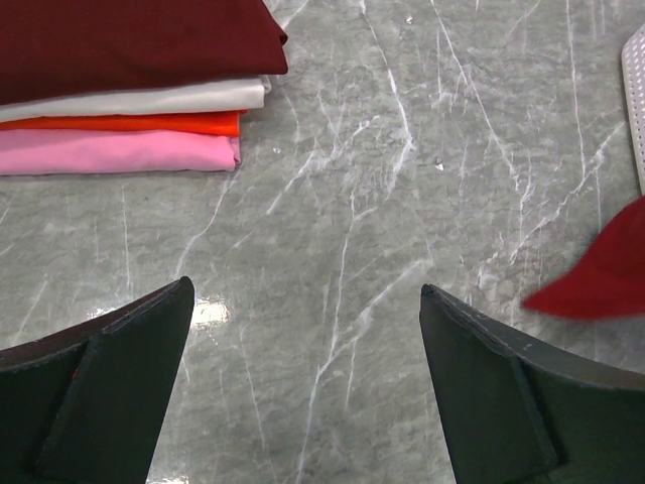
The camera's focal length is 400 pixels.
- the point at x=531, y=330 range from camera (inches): 15.7
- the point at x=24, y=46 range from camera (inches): 9.7
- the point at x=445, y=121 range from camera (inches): 17.6
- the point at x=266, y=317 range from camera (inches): 13.3
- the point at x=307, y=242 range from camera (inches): 14.4
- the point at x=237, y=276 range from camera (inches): 13.5
